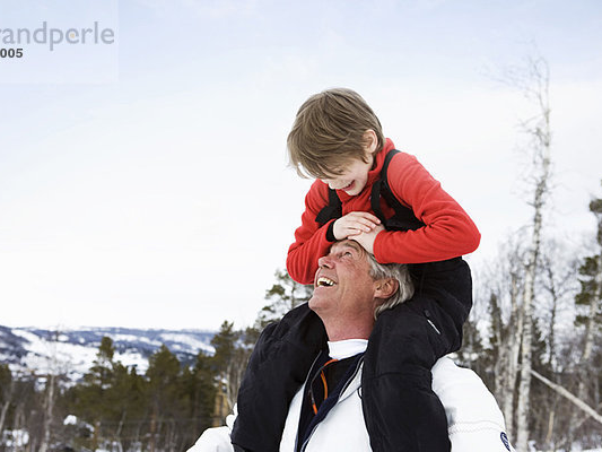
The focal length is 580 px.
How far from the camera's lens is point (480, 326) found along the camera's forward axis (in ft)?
60.8

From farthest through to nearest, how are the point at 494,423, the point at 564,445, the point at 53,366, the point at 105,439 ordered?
the point at 105,439
the point at 53,366
the point at 564,445
the point at 494,423

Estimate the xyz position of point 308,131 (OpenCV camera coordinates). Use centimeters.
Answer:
(3, -31, 190)

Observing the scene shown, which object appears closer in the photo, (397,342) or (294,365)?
(397,342)

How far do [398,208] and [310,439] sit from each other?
0.78 m

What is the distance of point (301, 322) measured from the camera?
2055 millimetres

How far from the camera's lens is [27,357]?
27164mm

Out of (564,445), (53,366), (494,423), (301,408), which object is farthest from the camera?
(53,366)

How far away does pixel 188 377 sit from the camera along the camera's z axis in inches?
1061

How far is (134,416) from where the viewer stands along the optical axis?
25797 millimetres

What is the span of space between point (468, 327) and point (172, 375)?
14898 millimetres

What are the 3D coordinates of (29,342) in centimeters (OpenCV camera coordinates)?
(-1329, 573, 2823)

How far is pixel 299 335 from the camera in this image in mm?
2004

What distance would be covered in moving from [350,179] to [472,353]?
16.3 metres

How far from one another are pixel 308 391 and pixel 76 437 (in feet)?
92.3

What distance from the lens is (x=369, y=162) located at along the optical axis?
1928 millimetres

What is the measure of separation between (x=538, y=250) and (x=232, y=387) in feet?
41.1

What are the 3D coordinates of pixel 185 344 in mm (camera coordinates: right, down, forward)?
(-6022, 6168, 30301)

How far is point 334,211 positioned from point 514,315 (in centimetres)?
1157

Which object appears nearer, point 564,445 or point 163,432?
point 564,445

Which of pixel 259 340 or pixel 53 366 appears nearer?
pixel 259 340

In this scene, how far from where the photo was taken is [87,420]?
25637 mm

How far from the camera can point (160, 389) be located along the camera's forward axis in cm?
2623
